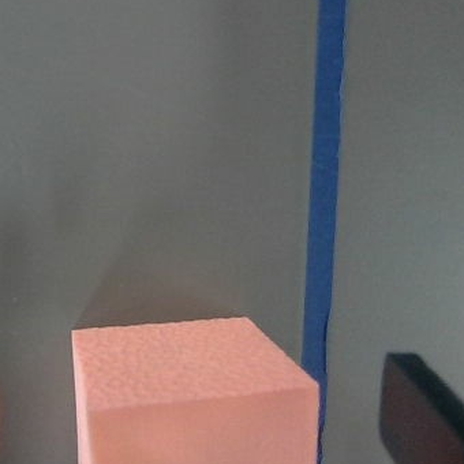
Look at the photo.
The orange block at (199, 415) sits 0.011 m from the gripper's fingertips.
